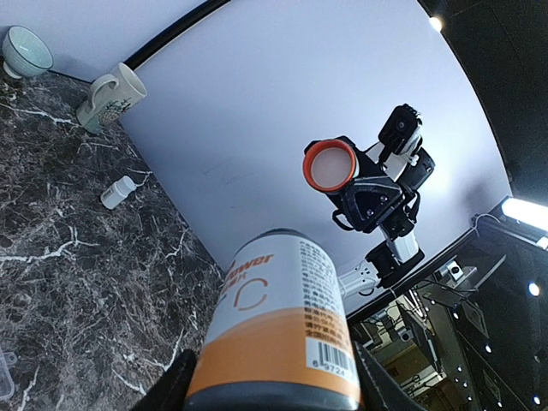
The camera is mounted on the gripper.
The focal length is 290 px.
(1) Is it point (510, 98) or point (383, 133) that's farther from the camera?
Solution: point (510, 98)
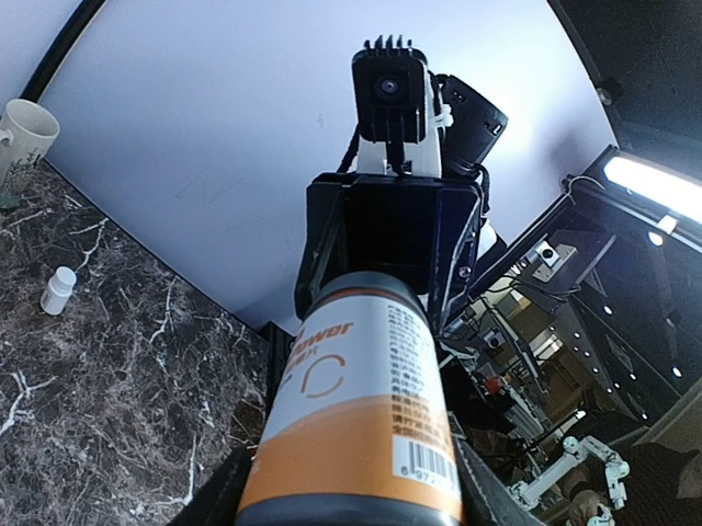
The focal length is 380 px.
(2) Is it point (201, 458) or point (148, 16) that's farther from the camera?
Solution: point (148, 16)
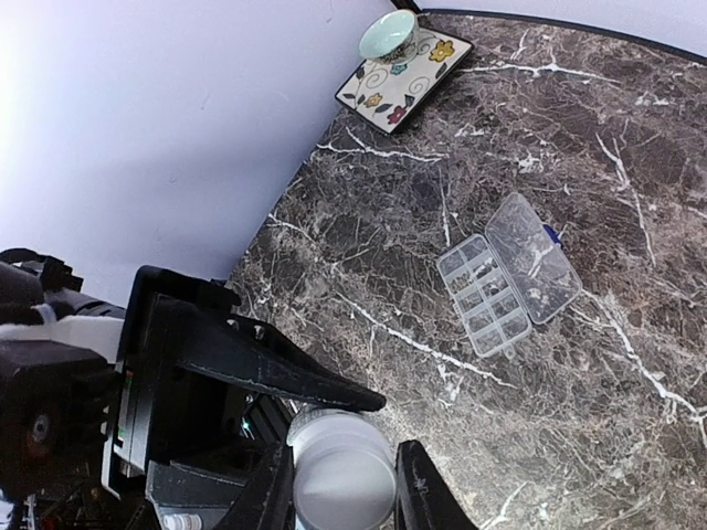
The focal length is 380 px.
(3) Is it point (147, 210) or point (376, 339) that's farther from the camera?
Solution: point (147, 210)
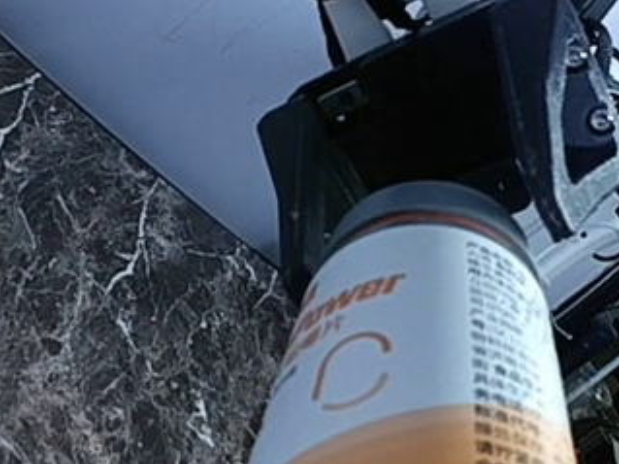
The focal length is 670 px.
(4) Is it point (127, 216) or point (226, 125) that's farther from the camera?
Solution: point (226, 125)
